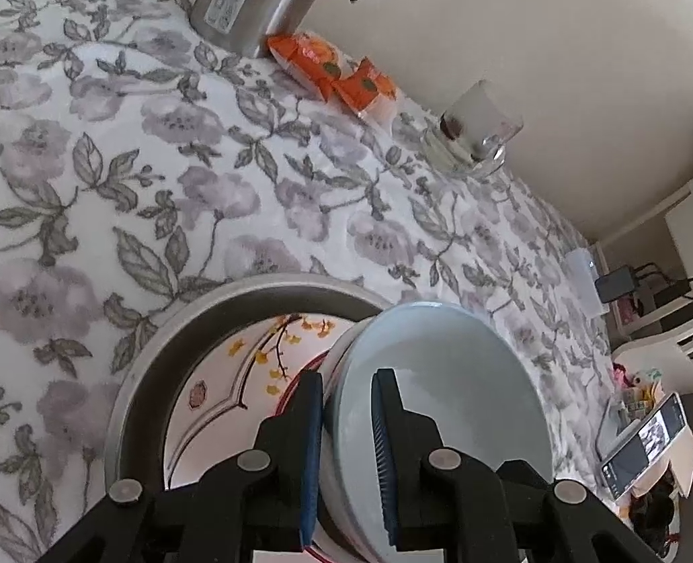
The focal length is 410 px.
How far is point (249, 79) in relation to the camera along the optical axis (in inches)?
15.32

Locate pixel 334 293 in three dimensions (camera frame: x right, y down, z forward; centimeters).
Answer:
(-0.7, 0.7, 25.3)

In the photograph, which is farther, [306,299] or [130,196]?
[130,196]

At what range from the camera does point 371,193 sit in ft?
1.34

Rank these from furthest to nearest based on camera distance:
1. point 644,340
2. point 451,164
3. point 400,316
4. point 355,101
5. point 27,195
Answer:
point 644,340, point 451,164, point 355,101, point 27,195, point 400,316

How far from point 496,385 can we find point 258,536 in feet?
0.42

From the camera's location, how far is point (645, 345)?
537 millimetres

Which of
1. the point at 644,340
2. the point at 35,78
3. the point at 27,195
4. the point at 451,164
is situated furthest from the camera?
the point at 644,340

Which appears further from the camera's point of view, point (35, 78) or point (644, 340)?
point (644, 340)

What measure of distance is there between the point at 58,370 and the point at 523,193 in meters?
0.66

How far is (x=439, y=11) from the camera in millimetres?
469

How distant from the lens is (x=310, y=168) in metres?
0.38

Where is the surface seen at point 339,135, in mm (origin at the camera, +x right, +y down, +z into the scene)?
(-7, -151, 409)

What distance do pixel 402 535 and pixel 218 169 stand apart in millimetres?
314

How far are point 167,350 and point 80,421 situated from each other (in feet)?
0.27

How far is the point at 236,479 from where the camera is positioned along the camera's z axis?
71mm

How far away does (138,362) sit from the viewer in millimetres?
175

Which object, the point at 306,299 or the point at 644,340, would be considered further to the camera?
the point at 644,340

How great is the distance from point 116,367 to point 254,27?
0.36m

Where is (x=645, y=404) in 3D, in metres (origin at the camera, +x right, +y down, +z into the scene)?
(0.481, 0.199, 0.515)

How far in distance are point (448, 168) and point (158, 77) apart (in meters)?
0.35

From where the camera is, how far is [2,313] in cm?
18.7

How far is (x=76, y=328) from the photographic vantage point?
0.21 meters
